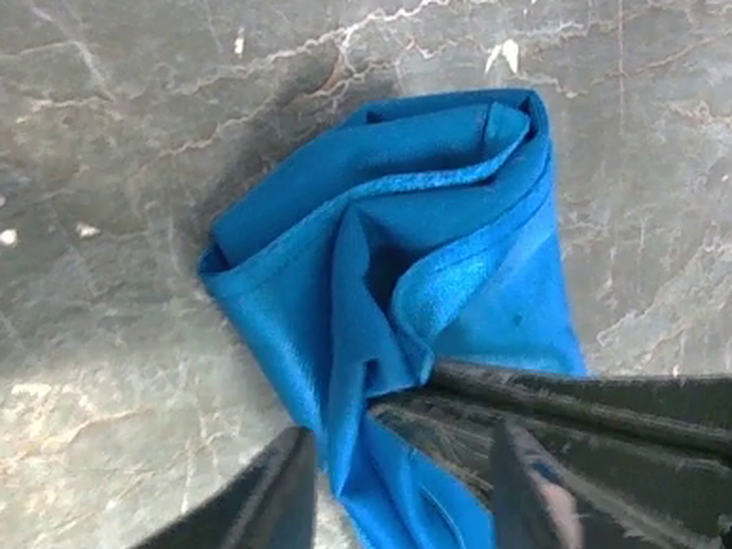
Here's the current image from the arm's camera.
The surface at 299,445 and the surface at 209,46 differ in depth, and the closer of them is the surface at 299,445.
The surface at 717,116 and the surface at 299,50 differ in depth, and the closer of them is the surface at 299,50.
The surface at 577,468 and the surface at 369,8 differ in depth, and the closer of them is the surface at 577,468.
